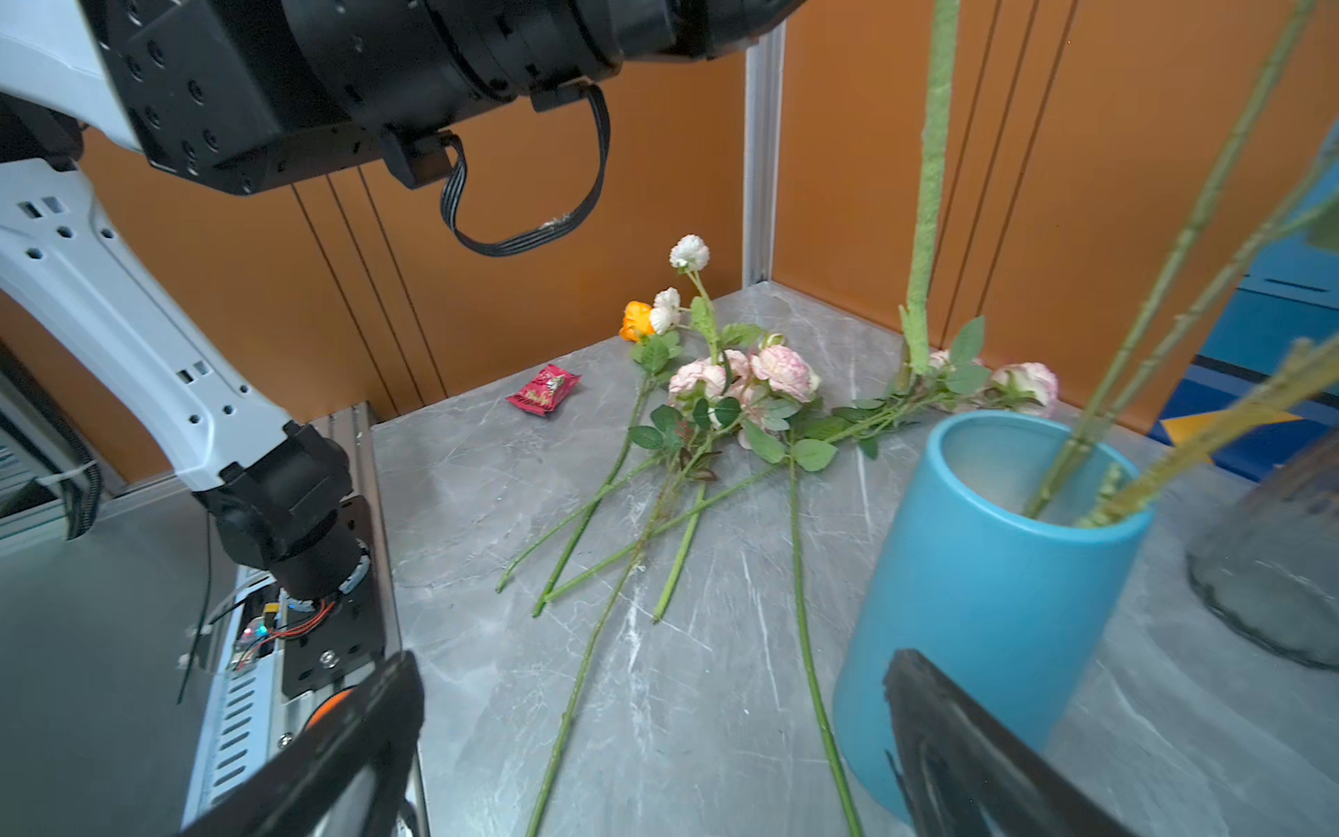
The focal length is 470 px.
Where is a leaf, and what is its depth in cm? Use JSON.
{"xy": [811, 451], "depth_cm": 48.6}
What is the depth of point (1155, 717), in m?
0.298
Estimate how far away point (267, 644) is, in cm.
39.4
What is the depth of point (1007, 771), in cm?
6.4
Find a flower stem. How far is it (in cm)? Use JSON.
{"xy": [802, 614], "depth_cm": 36.8}
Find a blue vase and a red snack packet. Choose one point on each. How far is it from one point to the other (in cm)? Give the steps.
Blue vase: at (992, 591), depth ≈ 17.3 cm
Red snack packet: at (546, 390), depth ≈ 63.0 cm
Gap across the image ≈ 28.1 cm
Depth gap = 63.0 - 17.3 = 45.7 cm
Total distance = √(gap across the image² + depth gap²) = √(28.1² + 45.7²) = 53.6 cm
